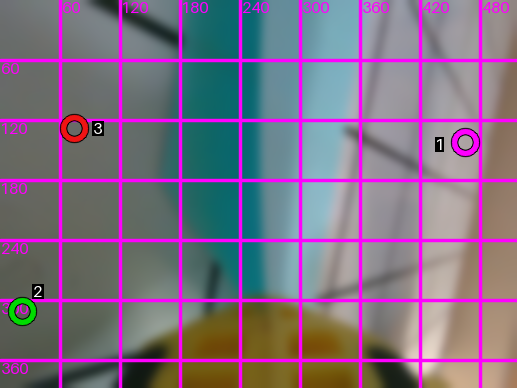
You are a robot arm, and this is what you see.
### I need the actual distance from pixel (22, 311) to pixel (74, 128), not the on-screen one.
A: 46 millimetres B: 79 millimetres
A

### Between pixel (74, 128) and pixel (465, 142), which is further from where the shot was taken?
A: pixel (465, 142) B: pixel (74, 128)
A

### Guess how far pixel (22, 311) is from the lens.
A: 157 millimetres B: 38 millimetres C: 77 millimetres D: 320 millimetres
C

